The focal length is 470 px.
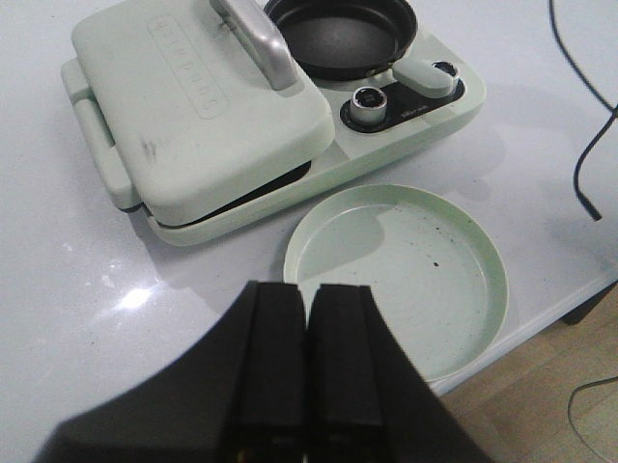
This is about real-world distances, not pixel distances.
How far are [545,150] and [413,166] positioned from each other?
0.14m

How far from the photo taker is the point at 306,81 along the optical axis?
0.39 meters

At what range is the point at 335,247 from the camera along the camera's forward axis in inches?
16.79

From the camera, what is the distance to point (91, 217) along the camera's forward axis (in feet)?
1.47

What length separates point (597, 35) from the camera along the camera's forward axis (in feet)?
2.04

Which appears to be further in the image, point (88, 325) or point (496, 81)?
point (496, 81)

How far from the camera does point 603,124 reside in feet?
1.73

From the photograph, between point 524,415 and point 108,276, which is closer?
point 108,276

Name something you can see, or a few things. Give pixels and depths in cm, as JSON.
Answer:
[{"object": "green plate", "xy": [401, 280], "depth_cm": 40.9}]

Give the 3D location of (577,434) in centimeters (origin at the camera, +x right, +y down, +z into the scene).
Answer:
(59.0, 49.5, 104.9)

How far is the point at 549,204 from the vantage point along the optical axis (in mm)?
464

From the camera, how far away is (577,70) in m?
0.58

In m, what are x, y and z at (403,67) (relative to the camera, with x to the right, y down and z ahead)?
(0.086, -0.132, 0.437)

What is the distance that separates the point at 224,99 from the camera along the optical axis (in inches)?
15.11

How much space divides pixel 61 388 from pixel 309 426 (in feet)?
1.15

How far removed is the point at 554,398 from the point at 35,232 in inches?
43.97

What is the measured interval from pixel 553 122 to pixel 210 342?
1.772 feet

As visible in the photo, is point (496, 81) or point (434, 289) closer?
point (434, 289)
